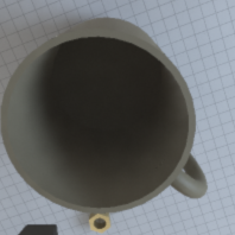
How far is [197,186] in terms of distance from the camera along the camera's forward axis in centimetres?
18.3

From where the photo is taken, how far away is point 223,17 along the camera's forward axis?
24.6 centimetres

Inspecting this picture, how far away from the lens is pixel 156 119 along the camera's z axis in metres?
0.23

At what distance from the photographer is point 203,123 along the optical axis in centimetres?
26.9

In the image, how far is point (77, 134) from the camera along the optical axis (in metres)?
0.24

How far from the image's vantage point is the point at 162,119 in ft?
0.72

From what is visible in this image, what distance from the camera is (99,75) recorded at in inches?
10.03
